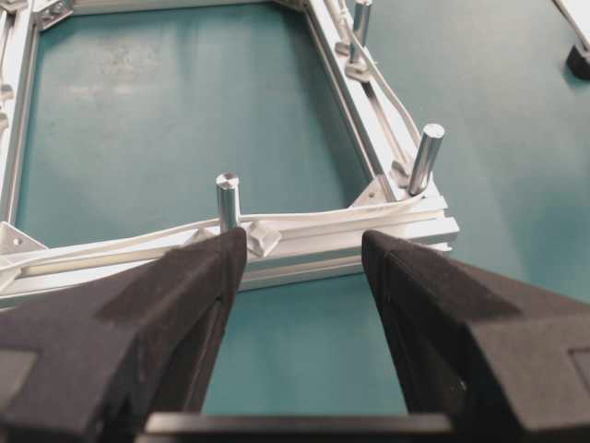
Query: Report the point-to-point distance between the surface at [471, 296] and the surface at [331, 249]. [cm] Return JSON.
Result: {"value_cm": 25.5}
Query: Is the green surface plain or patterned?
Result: Mostly plain
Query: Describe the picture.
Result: Two dark gripper fingers reach toward a silver metal frame with upright metal pins and a pale cord running along it, on a dark green surface.
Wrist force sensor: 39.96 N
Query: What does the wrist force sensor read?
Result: The wrist force sensor reads 39.96 N.
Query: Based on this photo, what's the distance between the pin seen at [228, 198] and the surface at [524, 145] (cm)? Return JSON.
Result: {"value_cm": 26.6}
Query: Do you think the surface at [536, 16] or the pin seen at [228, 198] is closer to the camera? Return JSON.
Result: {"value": "pin seen at [228, 198]"}
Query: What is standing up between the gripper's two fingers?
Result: It is a shiny metal pin fixed to an aluminium frame.
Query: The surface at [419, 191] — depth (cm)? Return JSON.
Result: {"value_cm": 37.7}
